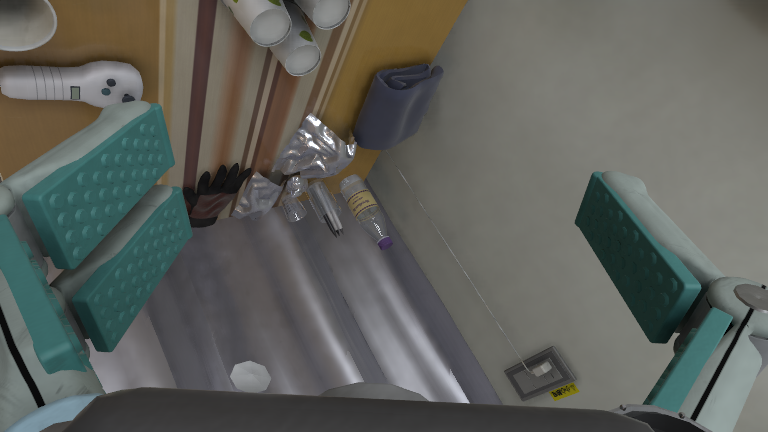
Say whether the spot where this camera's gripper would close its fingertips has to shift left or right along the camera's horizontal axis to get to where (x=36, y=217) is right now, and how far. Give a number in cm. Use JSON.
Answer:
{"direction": "left", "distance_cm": 6.4}

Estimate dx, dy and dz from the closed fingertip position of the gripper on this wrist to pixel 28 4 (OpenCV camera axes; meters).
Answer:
(-0.341, -0.194, 0.293)

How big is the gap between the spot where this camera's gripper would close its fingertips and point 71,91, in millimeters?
548

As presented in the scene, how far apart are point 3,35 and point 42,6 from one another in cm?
4.3

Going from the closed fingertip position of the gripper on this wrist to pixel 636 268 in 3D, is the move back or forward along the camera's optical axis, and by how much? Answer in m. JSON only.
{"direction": "back", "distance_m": 0.028}

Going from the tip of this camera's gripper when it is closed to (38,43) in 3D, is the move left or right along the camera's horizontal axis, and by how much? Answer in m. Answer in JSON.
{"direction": "left", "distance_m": 0.322}

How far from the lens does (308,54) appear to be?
59.5cm

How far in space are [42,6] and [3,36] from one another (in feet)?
0.144

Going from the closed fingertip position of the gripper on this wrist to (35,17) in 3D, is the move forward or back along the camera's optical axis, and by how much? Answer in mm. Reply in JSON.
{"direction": "forward", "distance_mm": 288}

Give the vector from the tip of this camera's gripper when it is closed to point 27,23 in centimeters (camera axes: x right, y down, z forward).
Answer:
(-33.8, -17.3, 28.7)

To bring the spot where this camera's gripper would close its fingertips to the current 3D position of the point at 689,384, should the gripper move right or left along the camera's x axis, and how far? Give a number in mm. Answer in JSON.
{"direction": "right", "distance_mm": 49}

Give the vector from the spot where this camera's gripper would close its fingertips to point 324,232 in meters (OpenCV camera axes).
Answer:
(-0.172, 0.057, 1.155)

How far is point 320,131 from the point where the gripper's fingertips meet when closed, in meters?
0.728

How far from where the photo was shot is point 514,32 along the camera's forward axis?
793mm

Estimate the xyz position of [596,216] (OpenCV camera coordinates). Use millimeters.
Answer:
(60, 0, 125)

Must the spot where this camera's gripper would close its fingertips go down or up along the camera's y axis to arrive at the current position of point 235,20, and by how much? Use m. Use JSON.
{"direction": "up", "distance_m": 0.249}

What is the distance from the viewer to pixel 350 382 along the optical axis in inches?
34.60

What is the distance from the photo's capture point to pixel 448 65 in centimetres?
93.1

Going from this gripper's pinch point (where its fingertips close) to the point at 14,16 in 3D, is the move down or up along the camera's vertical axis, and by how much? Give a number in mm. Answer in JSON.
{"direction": "up", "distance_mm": 181}

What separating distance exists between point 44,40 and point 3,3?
62 millimetres
